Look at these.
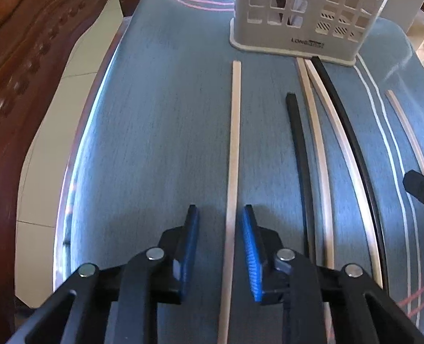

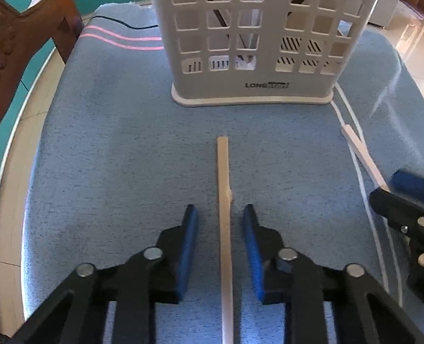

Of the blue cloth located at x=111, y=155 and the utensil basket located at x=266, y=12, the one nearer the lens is the utensil basket.
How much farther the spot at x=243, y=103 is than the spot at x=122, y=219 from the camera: 3.7 cm.
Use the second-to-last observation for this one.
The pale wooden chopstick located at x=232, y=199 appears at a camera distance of 13.1 cm.
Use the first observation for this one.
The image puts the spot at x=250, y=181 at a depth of 13.6 cm.
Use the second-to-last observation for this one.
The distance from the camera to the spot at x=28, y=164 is 59.4 cm.
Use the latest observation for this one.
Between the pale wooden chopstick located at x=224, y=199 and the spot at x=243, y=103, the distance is 7.8 cm.
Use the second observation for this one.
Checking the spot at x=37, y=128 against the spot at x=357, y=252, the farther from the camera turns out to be the spot at x=37, y=128.
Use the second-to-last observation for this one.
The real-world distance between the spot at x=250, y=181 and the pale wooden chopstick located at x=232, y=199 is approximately 1.6 cm.
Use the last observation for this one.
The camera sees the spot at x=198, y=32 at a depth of 10.9 cm.
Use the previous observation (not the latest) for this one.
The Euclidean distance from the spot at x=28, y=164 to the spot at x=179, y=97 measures 75.4 cm.
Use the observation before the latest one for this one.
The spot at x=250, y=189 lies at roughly 13.4 cm from the camera.
